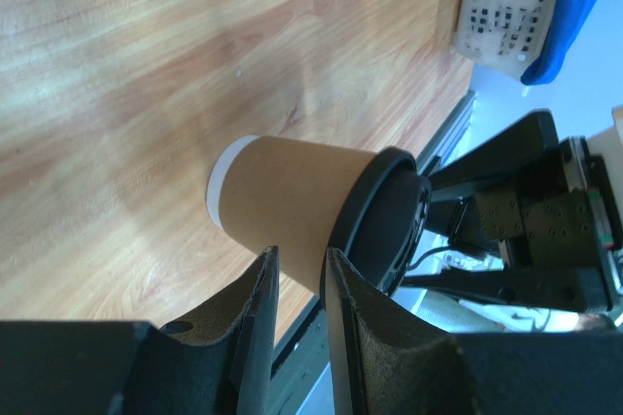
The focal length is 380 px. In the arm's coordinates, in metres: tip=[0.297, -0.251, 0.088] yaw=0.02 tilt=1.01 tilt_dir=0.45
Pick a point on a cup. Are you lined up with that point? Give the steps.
Cup: at (293, 199)
Spot straight below the gripper: (172, 202)
Gap right in the image ≈ 0.025 m
Gap up in the image ≈ 0.009 m
Image right, in the arm's axes = (cos(yaw), sin(yaw)) = (cos(0.02), sin(0.02)) = (1.000, 0.020)
Image up, in the arm's axes = (-sin(yaw), cos(yaw)) = (-0.020, 1.000)
Move = gap right × image right + gap up × image up = 0.025 × (1.000, 0.020) + 0.009 × (-0.020, 1.000) = (0.025, 0.009) m
Target = tip + move = (0.297, -0.251) + (0.025, 0.009) = (0.322, -0.242) m
Distance to move = √(0.025² + 0.009²) = 0.027 m
Lined up (within 0.02 m)? 0.027 ≥ 0.02, so no
